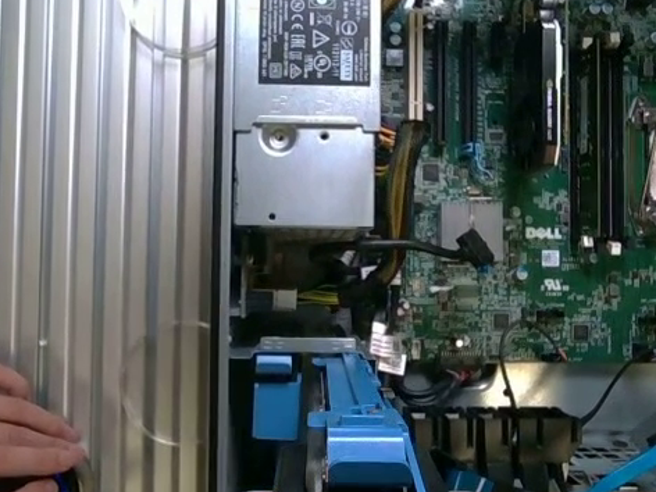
[request] Range to the surface at (649, 72) (cm)? Answer in JSON.
[reply] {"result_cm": 40.7}
[request] Range to the surface at (134, 310) (cm)? Answer in JSON.
[reply] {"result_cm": 41.1}
[request] Range to the surface at (66, 470) (cm)? Answer in JSON.
[reply] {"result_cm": 37.0}
[request] Range to the small blue knob seen at (68, 491) (cm)? Answer in JSON.
[reply] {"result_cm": 37.6}
[request] Range to the ribbed metal panel seen at (79, 193) (cm)? Answer in JSON.
[reply] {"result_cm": 41.4}
[request] Range to the surface at (85, 345) (cm)? Answer in JSON.
[reply] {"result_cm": 40.9}
